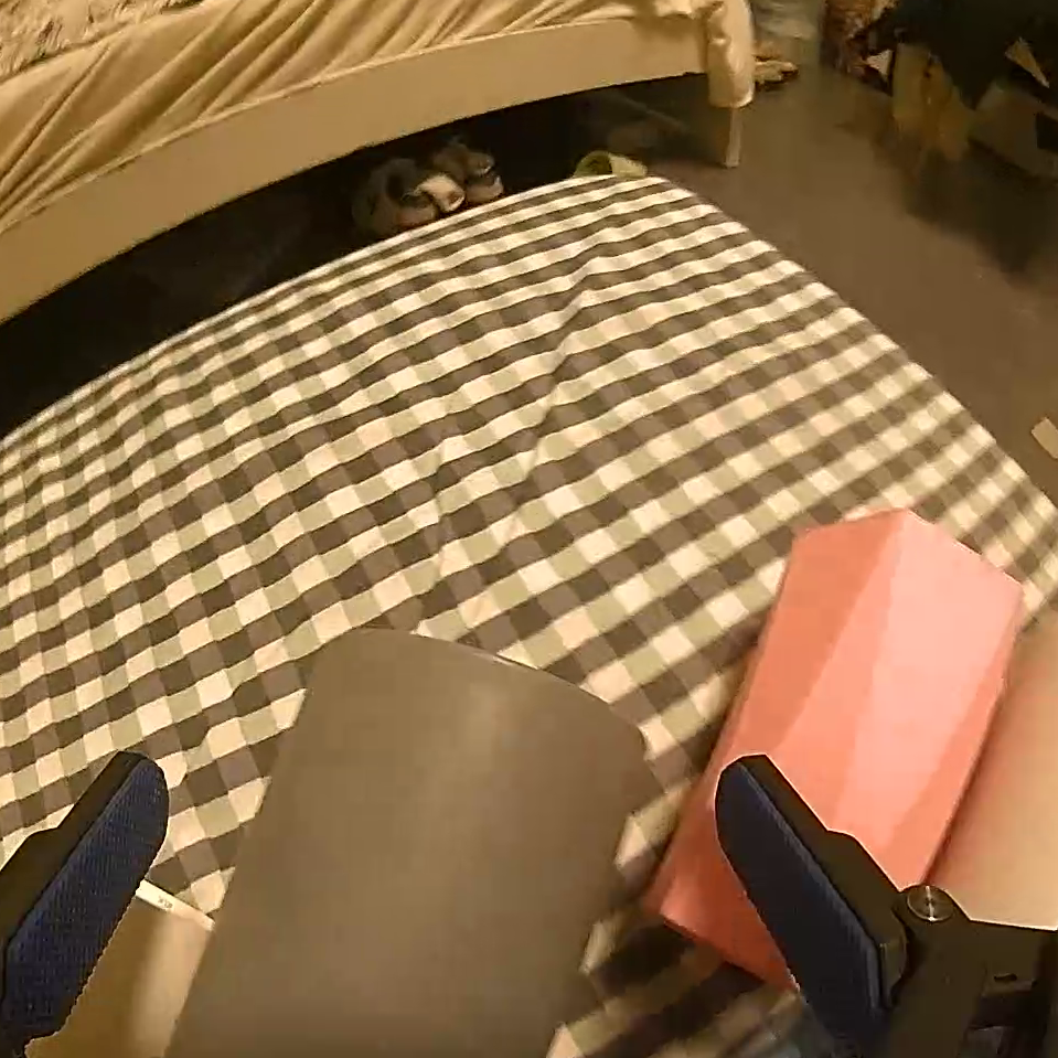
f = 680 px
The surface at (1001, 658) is 5.9 centimeters above the work surface.
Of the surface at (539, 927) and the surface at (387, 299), the surface at (387, 299) is lower.
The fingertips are 3.9 centimeters off the work surface.
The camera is 16.8 centimeters above the work surface.
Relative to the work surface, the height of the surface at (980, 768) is 5.2 centimeters.
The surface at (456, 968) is 6.0 centimeters above the work surface.
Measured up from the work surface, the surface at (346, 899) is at 6.4 centimeters.
